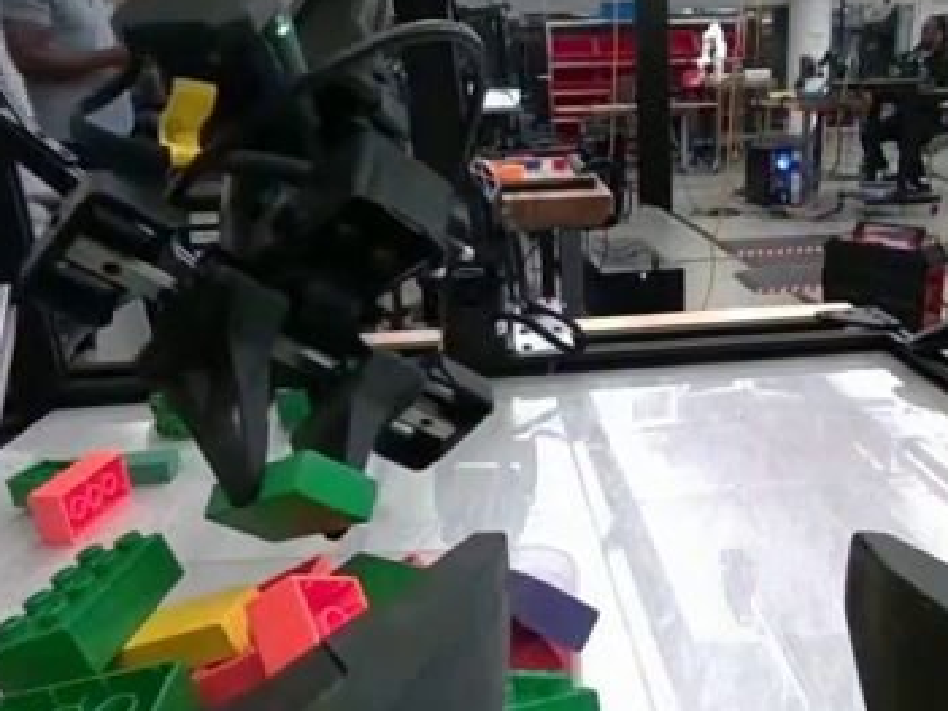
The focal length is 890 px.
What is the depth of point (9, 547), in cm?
51.1
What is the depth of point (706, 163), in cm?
467.6
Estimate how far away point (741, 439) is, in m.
0.619
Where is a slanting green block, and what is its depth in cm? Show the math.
Position in the image: (314, 493)
Endpoints: (205, 511), (376, 482)
Apparent size = sqrt((376 - 205)^2 + (511 - 482)^2) = 173 px
Actual size ≈ 5.8 cm
Depth = focal length * actual size / apparent size = 890 * 5.8 / 173 = 29.8 cm
